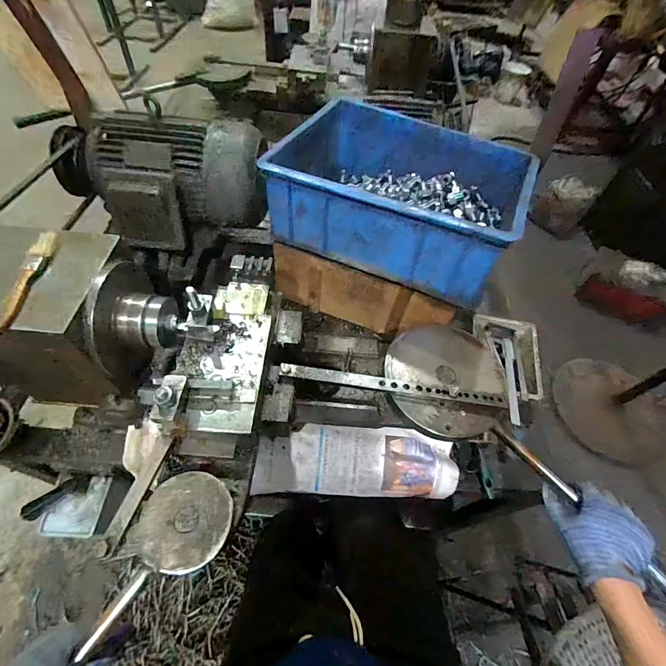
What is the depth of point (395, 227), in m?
0.574
